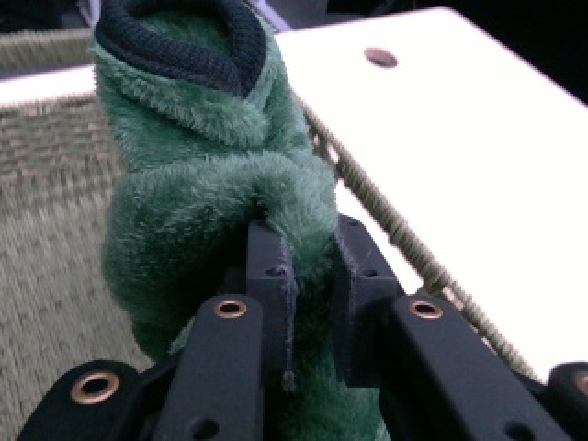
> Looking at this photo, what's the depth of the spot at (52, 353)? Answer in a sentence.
I'd estimate 0.233 m.
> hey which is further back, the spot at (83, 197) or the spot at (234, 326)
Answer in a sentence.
The spot at (83, 197) is the more distant one.
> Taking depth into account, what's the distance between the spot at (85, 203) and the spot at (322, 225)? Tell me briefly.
Straight line: 0.261 m.
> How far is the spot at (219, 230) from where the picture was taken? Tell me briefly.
Estimated at 0.103 m.
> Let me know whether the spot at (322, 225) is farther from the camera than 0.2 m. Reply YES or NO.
NO
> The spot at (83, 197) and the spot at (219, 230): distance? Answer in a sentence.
I'd say 0.244 m.
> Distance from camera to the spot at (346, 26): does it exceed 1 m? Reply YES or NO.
NO
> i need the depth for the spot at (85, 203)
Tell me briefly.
0.297 m or so.
